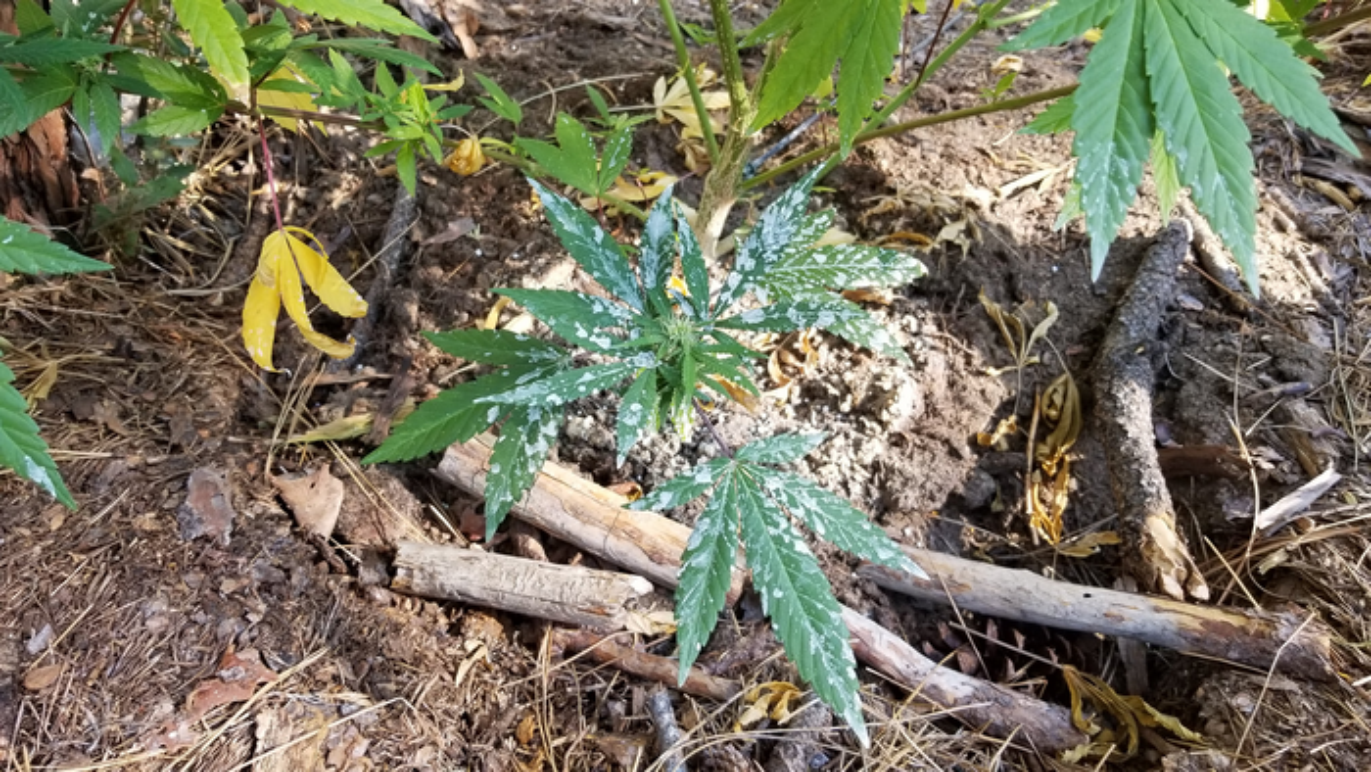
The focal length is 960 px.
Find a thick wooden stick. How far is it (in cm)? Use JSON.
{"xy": [666, 549], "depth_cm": 57.2}
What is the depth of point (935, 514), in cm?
63.5
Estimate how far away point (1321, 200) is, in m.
0.757
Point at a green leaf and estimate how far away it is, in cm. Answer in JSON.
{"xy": [800, 602], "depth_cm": 44.0}
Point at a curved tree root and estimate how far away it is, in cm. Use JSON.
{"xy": [1134, 426], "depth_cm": 62.5}
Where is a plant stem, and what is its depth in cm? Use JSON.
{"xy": [907, 128], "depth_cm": 57.4}
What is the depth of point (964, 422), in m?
0.662
